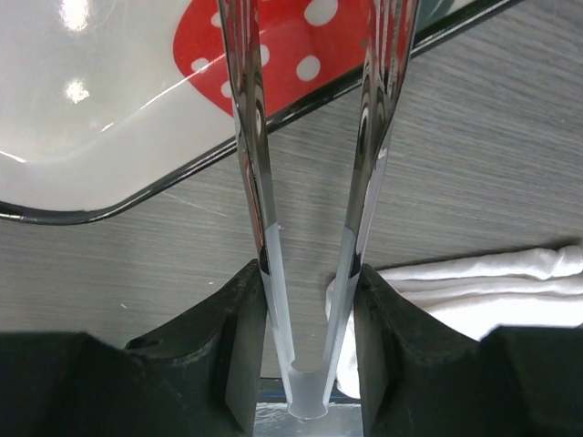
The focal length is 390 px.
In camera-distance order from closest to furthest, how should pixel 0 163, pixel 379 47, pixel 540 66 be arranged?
pixel 379 47, pixel 540 66, pixel 0 163

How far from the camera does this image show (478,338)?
0.887ft

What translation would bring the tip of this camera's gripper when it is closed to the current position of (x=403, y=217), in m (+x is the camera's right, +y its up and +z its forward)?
(0.049, 0.020, 0.044)

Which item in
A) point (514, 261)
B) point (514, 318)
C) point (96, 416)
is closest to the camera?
point (96, 416)

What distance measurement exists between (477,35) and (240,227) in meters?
0.129

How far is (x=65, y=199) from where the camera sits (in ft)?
0.504

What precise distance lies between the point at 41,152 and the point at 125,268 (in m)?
0.096

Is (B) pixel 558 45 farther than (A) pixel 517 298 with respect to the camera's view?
No

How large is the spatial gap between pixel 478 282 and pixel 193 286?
0.574 feet

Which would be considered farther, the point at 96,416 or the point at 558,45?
the point at 558,45

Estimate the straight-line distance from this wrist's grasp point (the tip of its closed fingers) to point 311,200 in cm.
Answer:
4.1

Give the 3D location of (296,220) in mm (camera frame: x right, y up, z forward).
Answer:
(3, -1, 193)

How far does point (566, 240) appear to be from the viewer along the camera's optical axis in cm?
21.6

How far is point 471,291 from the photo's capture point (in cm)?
23.2

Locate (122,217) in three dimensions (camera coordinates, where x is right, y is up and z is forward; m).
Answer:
(-0.078, 0.001, 0.188)

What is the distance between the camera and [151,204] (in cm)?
18.0

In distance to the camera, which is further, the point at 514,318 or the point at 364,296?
the point at 514,318

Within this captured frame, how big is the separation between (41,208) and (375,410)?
0.143 meters

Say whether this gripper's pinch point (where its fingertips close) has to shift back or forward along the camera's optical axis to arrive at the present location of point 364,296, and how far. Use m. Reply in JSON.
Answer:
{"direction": "back", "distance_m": 0.045}

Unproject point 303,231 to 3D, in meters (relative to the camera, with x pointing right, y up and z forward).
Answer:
(0.007, -0.007, 0.201)

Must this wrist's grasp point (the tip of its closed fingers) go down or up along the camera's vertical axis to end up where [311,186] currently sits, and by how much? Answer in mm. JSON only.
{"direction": "up", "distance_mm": 33}

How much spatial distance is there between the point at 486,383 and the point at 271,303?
0.106 meters

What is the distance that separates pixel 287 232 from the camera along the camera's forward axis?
0.202m

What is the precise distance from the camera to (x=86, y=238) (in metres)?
0.201

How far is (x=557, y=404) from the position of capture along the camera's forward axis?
29 millimetres

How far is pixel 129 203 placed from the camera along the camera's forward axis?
0.150 metres

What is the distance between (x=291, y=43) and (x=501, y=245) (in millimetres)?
173
